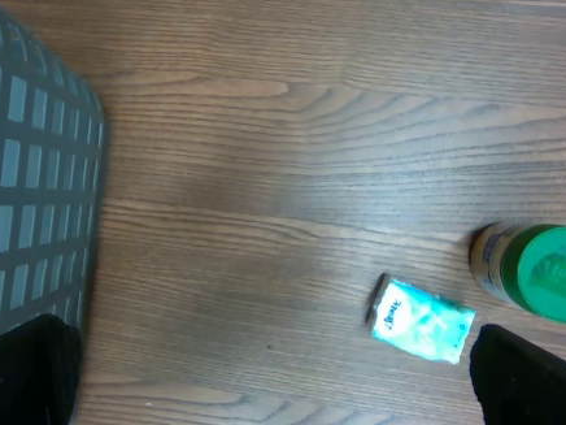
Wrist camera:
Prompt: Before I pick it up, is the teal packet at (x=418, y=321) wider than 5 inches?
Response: no

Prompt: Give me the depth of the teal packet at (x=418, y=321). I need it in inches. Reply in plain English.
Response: From the lens, the teal packet at (x=418, y=321) is about 13.5 inches away.

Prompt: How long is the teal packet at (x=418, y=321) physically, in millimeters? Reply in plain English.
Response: The estimate for the length of the teal packet at (x=418, y=321) is 76 millimeters.

